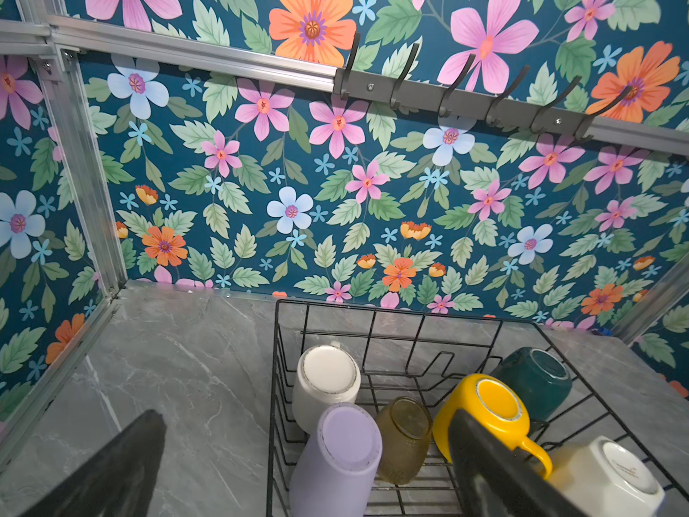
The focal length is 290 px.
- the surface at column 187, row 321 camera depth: 50 cm.
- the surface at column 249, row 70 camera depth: 39 cm.
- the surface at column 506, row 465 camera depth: 7 cm.
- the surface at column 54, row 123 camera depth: 39 cm.
